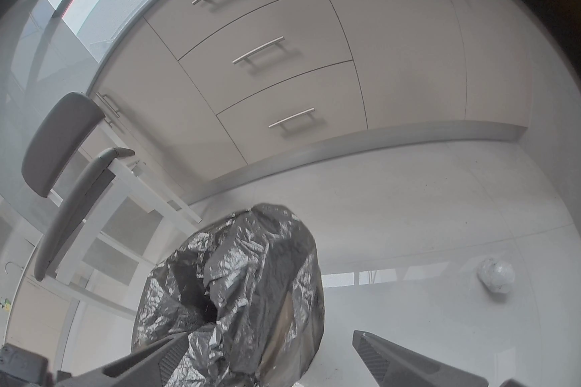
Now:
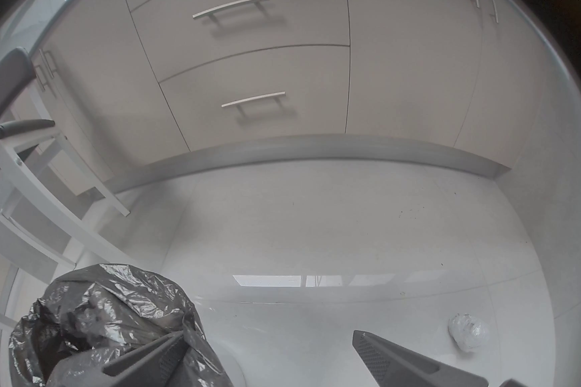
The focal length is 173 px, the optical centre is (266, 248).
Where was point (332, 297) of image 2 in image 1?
[373, 255]
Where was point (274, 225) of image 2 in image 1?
[323, 210]
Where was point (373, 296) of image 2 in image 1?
[407, 251]
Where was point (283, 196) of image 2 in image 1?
[327, 188]
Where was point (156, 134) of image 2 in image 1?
[219, 154]
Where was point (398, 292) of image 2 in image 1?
[427, 247]
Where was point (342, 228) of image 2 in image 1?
[377, 205]
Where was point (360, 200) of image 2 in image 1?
[389, 181]
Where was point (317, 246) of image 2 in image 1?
[358, 220]
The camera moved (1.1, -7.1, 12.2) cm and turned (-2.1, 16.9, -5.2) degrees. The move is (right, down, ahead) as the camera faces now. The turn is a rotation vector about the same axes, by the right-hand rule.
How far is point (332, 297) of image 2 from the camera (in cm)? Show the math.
Same point in image 1: (373, 255)
Lens distortion: too large to triangulate
Depth ≈ 29.5 cm
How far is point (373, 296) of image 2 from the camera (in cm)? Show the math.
Same point in image 1: (407, 251)
Lens distortion: too large to triangulate
Depth ≈ 28.1 cm
